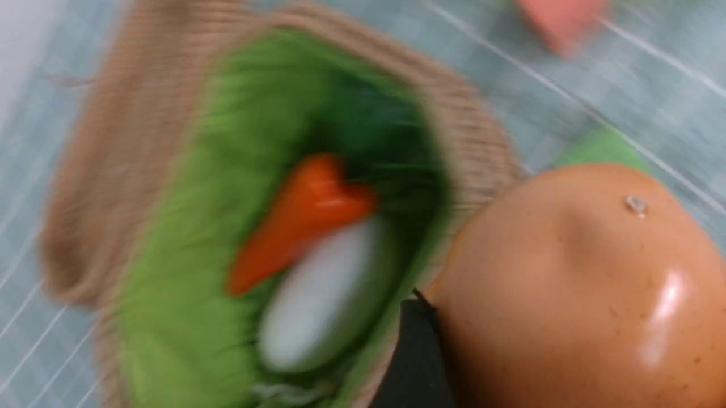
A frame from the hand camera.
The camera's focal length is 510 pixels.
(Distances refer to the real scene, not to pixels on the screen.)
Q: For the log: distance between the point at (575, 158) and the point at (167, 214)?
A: 23.5 cm
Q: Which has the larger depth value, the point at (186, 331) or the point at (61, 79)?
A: the point at (61, 79)
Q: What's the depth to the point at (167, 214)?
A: 30.0 cm
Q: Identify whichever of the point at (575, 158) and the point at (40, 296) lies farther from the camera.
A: the point at (40, 296)
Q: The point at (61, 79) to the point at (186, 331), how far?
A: 28.5 cm
